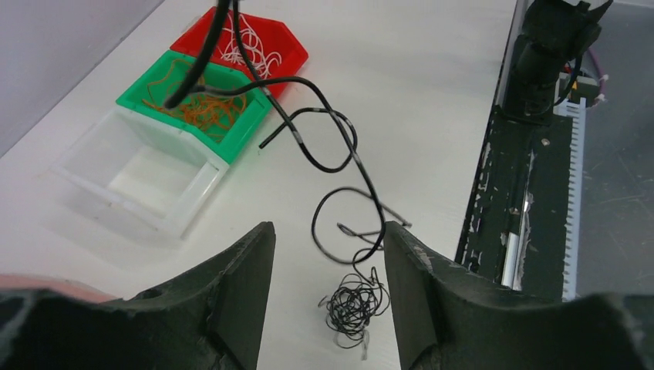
Could a parallel gripper set to 30 cm close around the translucent white plastic bin? Yes.
What would the translucent white plastic bin measure tip to tip, in centimetres? 18.3
Depth to the translucent white plastic bin, please. Measure in centimetres. 50.8
